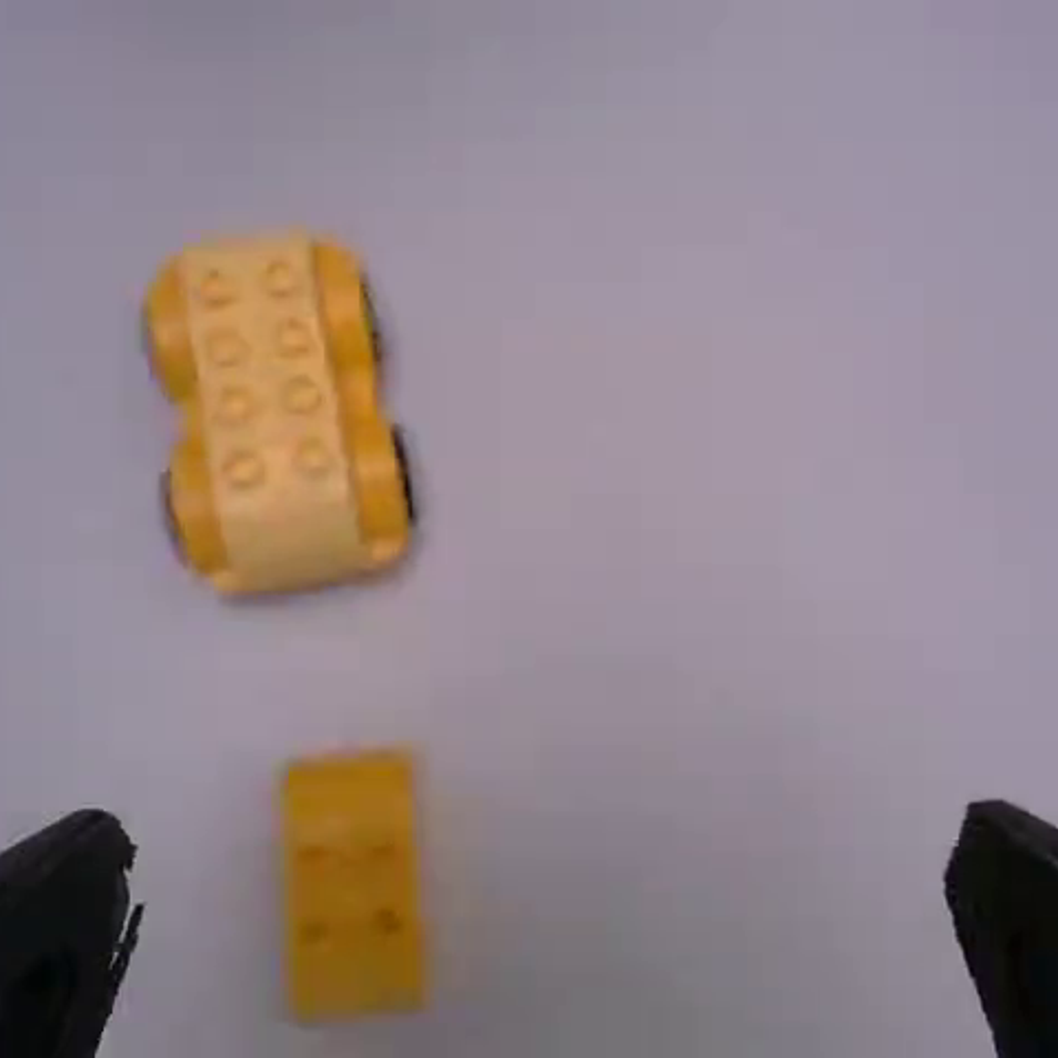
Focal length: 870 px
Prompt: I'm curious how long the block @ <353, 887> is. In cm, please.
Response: 6.2 cm

